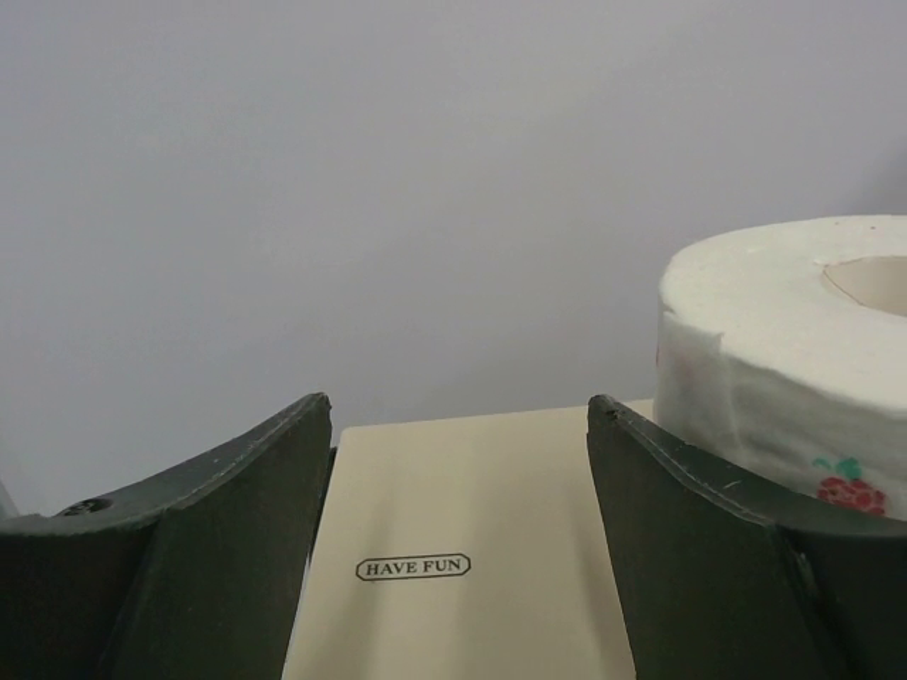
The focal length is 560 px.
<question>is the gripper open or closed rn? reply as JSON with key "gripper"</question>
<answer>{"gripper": "open"}</answer>
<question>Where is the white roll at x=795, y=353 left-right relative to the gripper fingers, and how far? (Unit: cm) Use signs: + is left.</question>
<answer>-5.6</answer>
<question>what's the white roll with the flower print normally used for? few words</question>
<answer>wiping and cleaning up</answer>
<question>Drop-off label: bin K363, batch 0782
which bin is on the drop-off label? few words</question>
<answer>bin K363</answer>
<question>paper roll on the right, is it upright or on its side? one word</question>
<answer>upright</answer>
